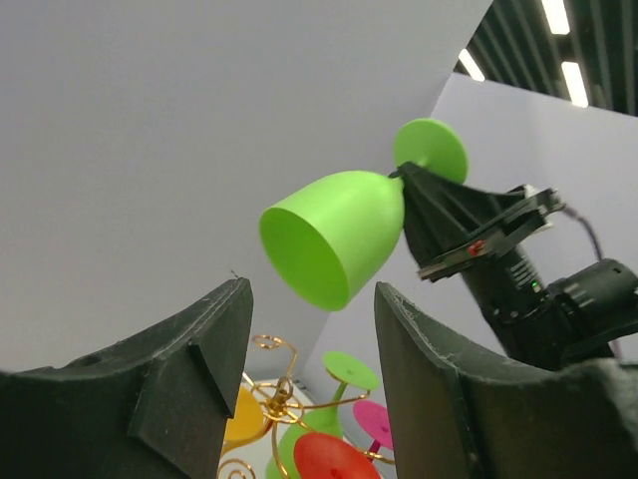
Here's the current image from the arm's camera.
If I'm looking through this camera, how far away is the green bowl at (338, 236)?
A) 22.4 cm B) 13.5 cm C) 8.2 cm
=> A)
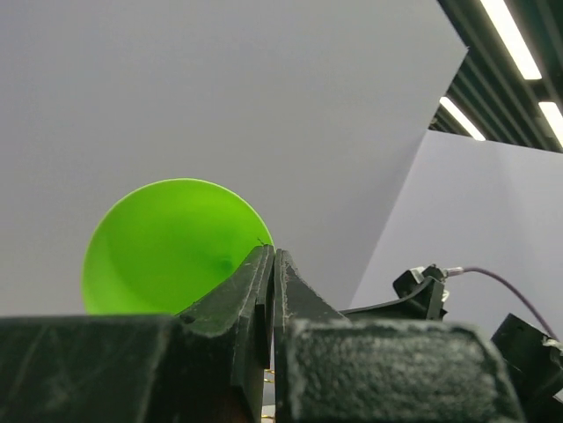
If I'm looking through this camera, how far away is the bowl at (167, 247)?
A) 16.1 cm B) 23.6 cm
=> A)
